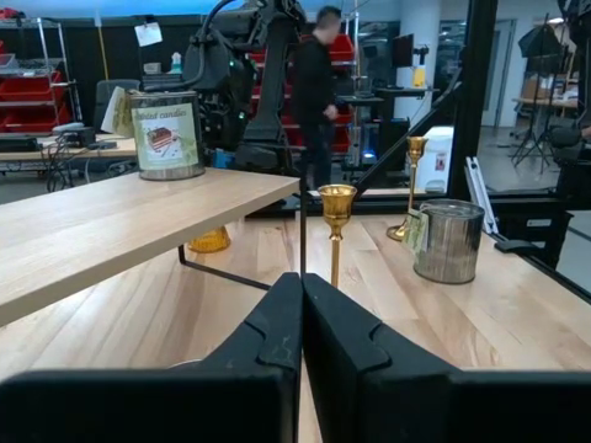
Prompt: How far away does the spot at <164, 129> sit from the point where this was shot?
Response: 0.411 meters.

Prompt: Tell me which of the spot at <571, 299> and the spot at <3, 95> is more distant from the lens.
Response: The spot at <3, 95>.

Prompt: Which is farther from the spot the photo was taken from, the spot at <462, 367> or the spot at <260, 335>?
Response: The spot at <462, 367>.

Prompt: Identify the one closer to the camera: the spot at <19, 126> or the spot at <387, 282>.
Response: The spot at <387, 282>.

